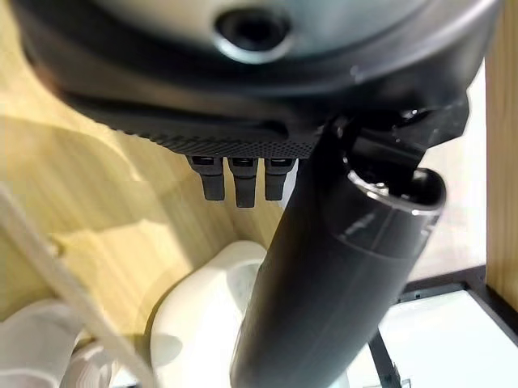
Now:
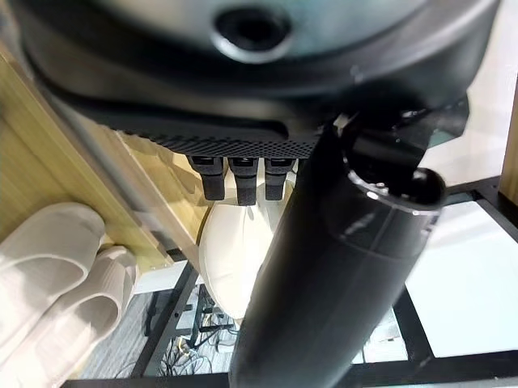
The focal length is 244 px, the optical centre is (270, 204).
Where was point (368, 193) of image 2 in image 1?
on the gripper
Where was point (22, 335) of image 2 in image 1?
out of view
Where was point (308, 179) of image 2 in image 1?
on the gripper
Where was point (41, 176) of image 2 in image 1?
[23, 272]
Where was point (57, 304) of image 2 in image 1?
out of view
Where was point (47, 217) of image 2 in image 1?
[23, 320]
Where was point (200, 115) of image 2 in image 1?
on the gripper
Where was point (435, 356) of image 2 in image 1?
out of view
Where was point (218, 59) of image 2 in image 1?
on the gripper
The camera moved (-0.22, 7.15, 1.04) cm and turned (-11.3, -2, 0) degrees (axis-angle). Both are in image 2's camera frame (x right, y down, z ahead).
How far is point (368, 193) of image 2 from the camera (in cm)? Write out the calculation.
Same point in image 1: it moves with the camera, so can't triangulate
Depth: about 4.9 cm
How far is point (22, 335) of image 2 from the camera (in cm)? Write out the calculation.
Same point in image 1: out of view, so can't triangulate
Depth: about 30.2 cm
